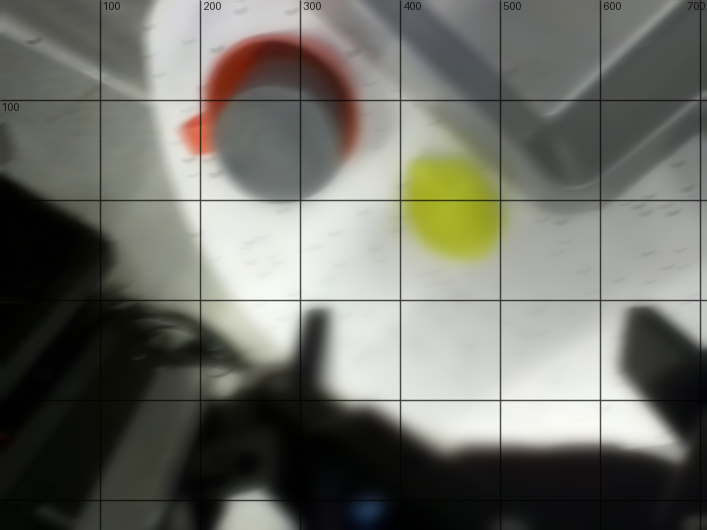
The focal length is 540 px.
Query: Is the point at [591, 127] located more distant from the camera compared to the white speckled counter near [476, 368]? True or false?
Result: false
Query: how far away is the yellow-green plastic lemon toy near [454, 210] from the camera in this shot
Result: ~8.7 in
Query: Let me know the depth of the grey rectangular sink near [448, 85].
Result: ~8.7 in
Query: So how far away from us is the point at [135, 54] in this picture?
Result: ~32.2 in
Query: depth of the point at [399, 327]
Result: ~11.9 in
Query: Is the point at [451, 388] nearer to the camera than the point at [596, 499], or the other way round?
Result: the point at [596, 499]
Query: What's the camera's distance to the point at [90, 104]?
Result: ~34.8 in
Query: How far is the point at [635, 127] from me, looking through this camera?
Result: ~9.2 in
